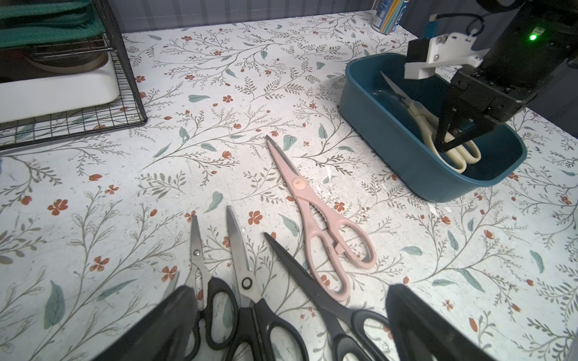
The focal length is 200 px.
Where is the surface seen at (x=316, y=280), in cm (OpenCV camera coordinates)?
(2.8, 9.3, 20.0)

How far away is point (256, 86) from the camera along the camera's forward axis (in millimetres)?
357

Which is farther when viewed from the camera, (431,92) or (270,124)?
(431,92)

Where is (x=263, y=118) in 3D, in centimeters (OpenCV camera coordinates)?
(-3.9, -9.0, 31.6)

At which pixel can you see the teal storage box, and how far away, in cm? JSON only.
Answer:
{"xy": [375, 125], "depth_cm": 27.8}

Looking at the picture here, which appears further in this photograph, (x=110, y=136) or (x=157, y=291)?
(x=110, y=136)

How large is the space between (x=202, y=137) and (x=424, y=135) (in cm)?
32.2

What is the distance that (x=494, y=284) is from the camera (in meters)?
0.226

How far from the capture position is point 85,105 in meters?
0.250

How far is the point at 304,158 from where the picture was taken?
28.7cm

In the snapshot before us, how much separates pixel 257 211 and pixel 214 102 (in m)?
0.191

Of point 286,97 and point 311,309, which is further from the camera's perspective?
point 286,97

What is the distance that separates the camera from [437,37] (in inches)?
9.85

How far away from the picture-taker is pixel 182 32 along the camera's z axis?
420 millimetres

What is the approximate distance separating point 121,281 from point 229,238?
9.7 centimetres

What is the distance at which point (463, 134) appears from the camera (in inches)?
9.89

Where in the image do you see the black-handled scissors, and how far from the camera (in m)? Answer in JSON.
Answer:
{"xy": [250, 300], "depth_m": 0.184}

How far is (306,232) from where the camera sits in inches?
8.86

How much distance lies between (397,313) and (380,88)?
400 millimetres
